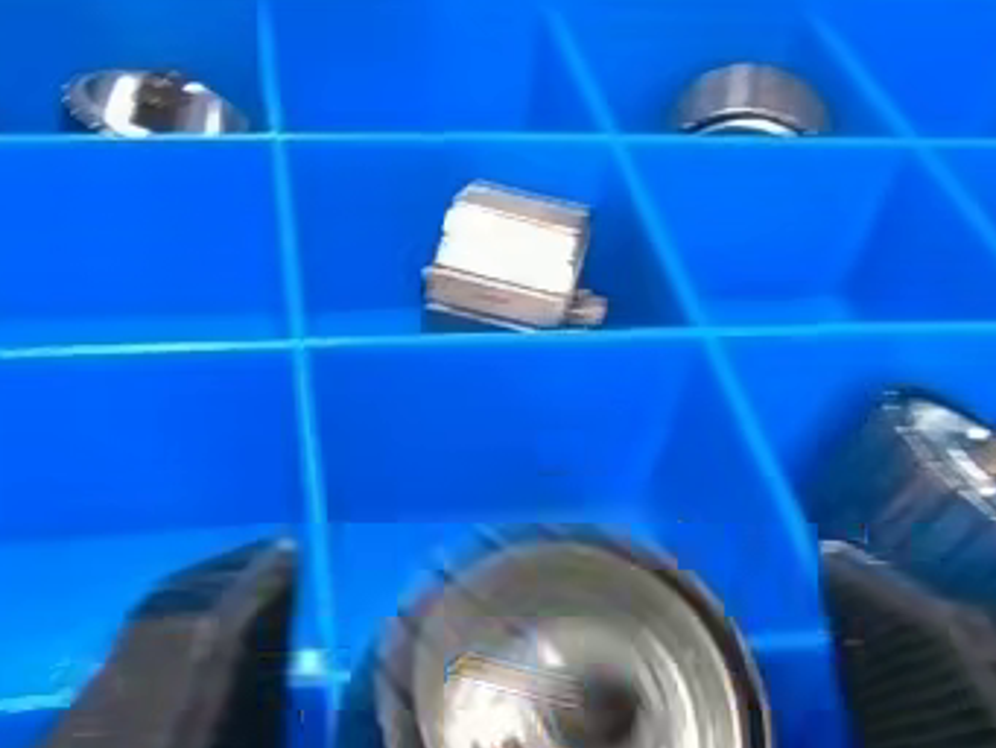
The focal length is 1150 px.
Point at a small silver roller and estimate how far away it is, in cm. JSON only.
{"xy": [746, 97], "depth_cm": 20.6}
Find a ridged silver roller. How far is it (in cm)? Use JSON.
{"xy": [927, 489], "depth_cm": 15.2}
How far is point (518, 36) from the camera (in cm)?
21.7
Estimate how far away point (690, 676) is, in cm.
9.8
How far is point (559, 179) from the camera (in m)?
0.187
